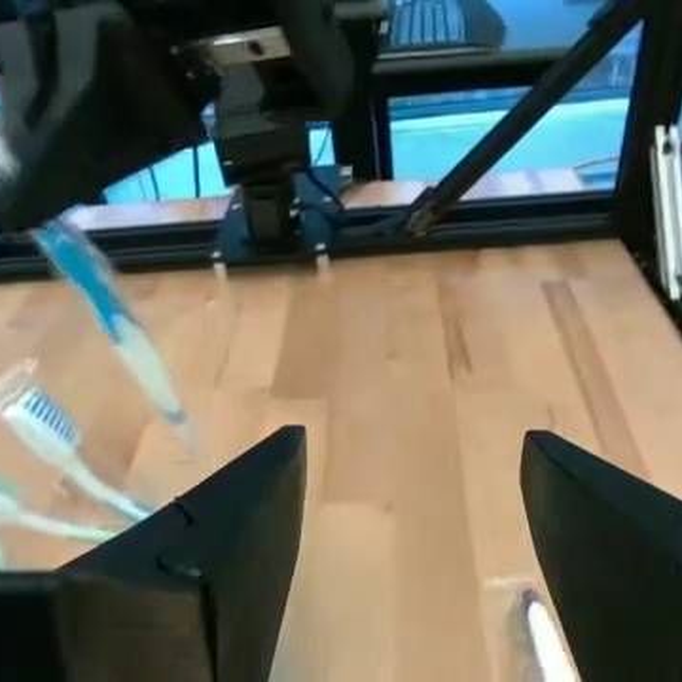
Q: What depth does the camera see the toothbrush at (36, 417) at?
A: Approximately 219mm.
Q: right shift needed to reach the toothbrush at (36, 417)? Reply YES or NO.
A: NO.
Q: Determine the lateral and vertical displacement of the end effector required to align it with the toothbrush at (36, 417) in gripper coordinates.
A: Left by 125mm; down by 43mm.
